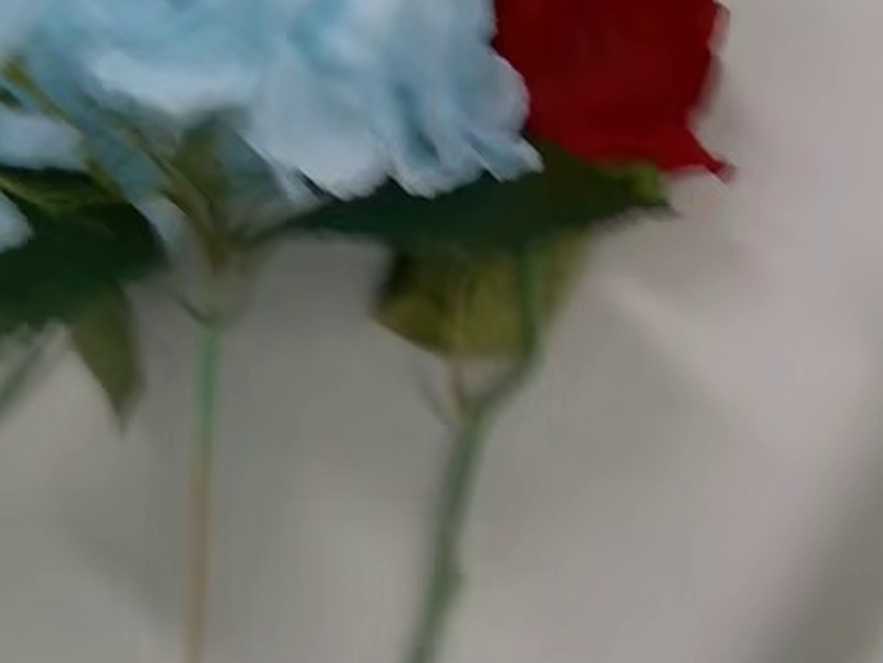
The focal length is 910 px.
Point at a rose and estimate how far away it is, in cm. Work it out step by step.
Position in the image: (595, 54)
Endpoints: (505, 56), (713, 56)
Size in pixels = 713 − 505 = 208 px
Physical size ≈ 5.6 cm
Distance from the camera = focal length × physical size ÷ size in pixels = 910 × 5.6 ÷ 208 = 24.5 cm
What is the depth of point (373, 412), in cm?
30.3
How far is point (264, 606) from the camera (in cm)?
30.0
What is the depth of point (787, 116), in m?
0.28
